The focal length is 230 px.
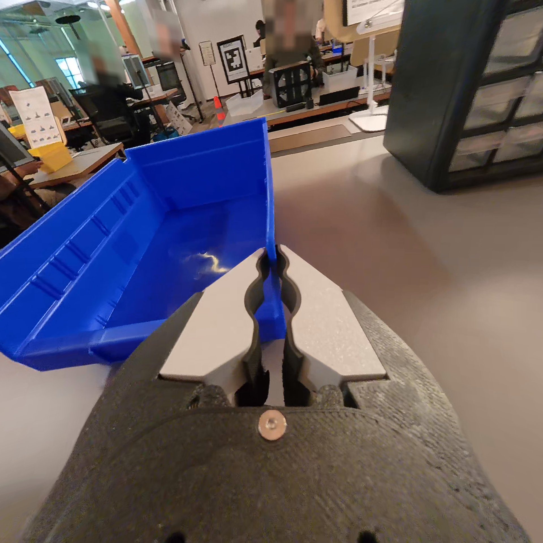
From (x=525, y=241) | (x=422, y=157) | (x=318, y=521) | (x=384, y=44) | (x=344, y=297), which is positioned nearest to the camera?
(x=318, y=521)

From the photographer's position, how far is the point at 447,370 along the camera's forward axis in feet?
0.506

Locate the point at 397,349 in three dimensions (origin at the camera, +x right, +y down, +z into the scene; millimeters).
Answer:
(39, 24, 71)

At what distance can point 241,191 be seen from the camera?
37.2 centimetres

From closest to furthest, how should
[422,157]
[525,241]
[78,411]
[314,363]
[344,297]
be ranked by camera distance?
[314,363]
[344,297]
[78,411]
[525,241]
[422,157]

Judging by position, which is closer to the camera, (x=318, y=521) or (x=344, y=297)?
(x=318, y=521)

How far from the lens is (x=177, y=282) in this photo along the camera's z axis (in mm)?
263

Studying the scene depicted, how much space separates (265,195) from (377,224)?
17.9 cm

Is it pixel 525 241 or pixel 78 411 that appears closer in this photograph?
pixel 78 411

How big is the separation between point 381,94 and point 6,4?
7.318 m

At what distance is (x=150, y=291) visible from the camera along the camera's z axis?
0.856ft

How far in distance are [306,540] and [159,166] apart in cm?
40.5

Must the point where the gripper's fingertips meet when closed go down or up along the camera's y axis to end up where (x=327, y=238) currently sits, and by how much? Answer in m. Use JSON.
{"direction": "up", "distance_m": 0.023}

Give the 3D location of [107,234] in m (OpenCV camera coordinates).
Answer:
(-0.190, -0.043, 0.264)

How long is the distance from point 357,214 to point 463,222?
4.35 inches

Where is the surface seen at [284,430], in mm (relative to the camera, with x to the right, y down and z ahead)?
(3, 35, 50)

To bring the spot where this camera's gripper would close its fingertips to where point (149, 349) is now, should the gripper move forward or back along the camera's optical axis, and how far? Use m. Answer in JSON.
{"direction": "back", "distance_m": 0.081}

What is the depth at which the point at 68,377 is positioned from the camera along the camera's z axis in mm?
206

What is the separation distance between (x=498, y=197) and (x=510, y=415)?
0.813 feet

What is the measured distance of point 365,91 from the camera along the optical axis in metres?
1.532

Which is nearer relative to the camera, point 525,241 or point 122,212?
point 525,241

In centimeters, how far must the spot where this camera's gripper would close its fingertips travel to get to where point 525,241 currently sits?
24.8

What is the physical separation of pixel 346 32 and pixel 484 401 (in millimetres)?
648

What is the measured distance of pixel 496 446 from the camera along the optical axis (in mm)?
125

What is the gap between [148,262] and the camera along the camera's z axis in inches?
11.74

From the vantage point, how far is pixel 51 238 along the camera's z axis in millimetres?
206

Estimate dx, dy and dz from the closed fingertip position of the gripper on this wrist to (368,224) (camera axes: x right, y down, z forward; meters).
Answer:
(0.117, -0.041, 0.124)
